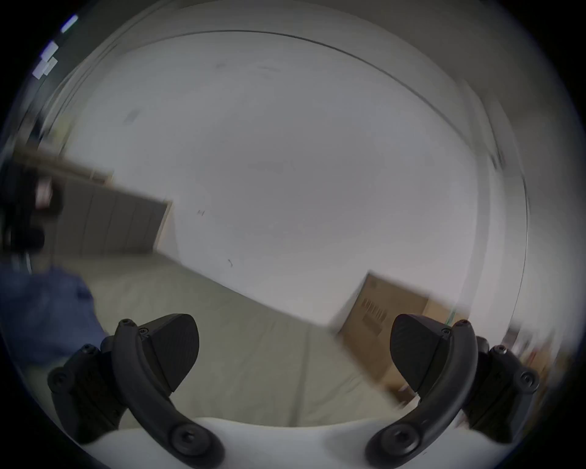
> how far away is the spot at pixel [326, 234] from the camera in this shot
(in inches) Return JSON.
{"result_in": 45.0}
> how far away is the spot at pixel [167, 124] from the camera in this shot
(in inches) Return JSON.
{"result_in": 41.6}
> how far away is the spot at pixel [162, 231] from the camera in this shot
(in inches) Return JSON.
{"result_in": 41.0}
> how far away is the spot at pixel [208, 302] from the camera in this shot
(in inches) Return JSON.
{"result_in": 30.3}
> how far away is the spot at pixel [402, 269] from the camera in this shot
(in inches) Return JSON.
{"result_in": 46.6}
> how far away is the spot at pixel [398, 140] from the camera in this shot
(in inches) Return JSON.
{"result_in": 47.1}
